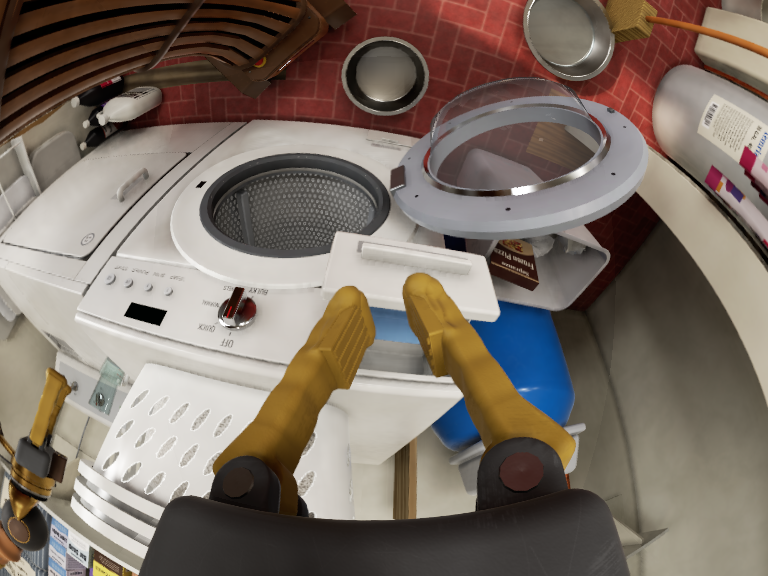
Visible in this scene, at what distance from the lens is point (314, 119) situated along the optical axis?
3.235ft

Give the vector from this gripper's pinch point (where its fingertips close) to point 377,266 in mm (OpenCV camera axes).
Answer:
(-9, -31, 169)

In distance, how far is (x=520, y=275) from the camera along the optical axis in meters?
0.696

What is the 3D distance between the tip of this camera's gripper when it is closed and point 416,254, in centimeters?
17.4

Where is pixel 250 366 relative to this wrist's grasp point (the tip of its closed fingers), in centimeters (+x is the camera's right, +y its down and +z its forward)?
(-18.0, 9.6, 22.0)

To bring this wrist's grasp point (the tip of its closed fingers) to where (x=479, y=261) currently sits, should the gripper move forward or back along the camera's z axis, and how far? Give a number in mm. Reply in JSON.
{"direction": "forward", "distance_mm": 206}

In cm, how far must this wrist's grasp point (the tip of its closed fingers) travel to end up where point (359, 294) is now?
1.7

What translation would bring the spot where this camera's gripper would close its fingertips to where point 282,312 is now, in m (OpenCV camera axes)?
(-0.153, 0.027, 0.283)

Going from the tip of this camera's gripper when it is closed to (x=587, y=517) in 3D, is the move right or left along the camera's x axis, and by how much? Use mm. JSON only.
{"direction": "right", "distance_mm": 27}

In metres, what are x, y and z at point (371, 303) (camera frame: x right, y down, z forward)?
(-0.012, 0.015, 0.285)

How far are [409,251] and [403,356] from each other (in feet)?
0.916

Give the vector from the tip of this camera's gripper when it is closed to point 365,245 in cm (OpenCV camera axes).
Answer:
(-2.1, -5.2, 16.0)

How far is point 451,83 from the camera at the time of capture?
862mm

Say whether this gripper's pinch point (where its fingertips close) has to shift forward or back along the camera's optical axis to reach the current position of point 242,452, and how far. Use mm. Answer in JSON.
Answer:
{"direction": "back", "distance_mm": 70}

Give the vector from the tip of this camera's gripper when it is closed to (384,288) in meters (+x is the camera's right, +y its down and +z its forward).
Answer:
(-0.002, -0.008, 0.151)

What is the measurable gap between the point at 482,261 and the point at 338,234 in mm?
174

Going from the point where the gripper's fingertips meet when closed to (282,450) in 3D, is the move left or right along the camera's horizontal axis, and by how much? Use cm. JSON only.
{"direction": "left", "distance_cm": 3.1}

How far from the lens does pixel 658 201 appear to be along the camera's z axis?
0.509 metres

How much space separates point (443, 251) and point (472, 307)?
83 mm

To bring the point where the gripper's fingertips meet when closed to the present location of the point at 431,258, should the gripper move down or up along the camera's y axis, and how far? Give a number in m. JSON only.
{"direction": "up", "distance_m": 0.039}
